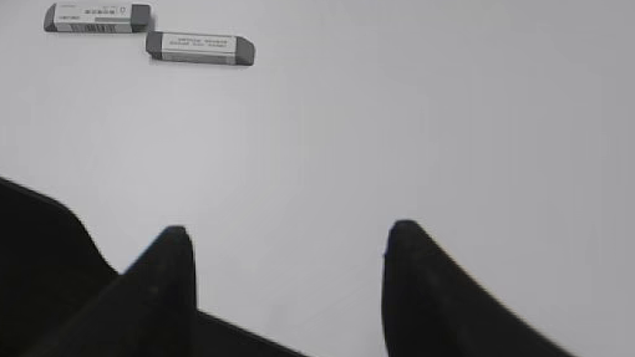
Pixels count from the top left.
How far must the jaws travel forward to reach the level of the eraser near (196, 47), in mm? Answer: Approx. 258 millimeters.
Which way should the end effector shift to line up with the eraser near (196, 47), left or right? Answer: That's left.
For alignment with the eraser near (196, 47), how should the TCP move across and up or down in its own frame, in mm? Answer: It's 54 millimeters left and 26 millimeters down in the gripper's frame.
